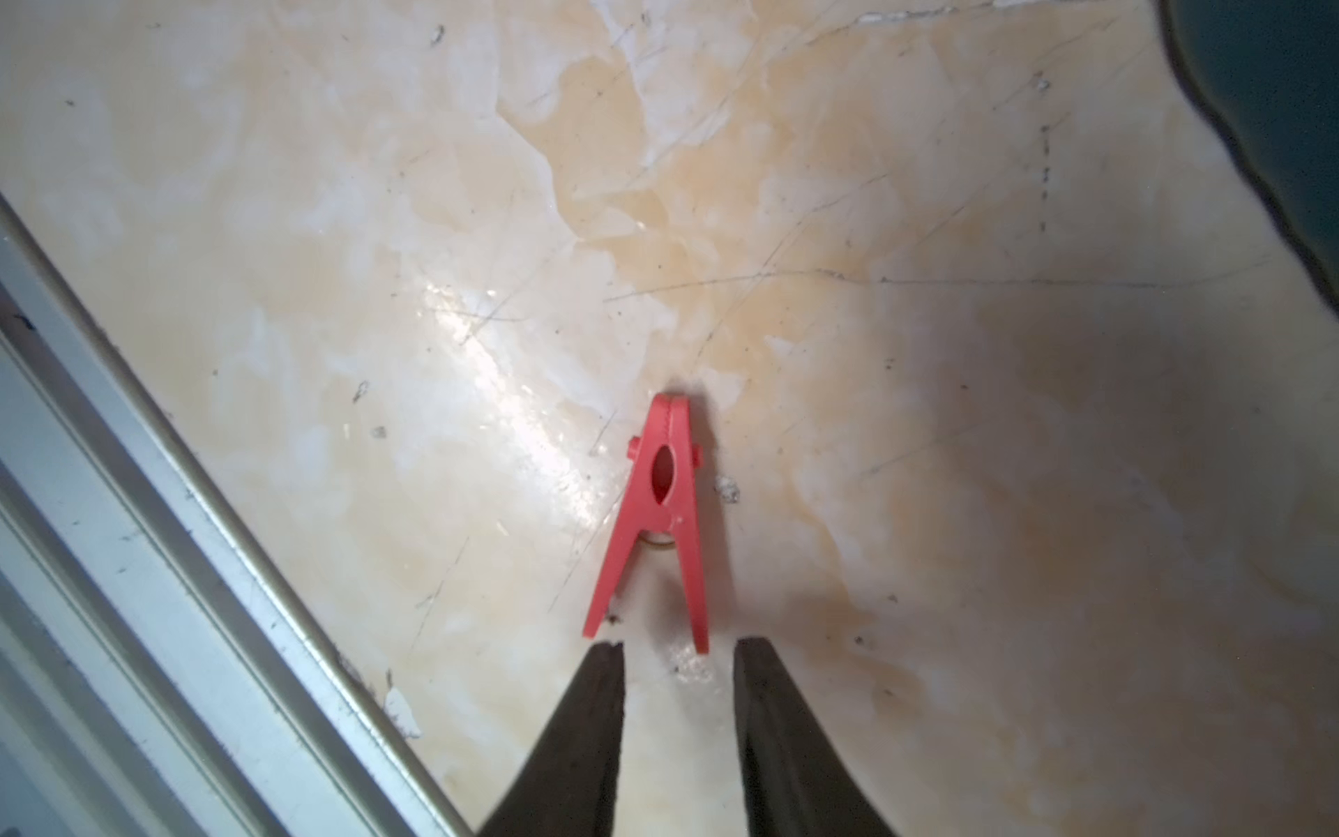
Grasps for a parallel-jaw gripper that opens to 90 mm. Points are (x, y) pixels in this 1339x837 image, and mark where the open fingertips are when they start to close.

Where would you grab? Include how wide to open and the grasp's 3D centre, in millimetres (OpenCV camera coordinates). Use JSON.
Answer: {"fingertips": [[568, 500], [753, 529]], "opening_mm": 44, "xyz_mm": [-2, 23, 112]}

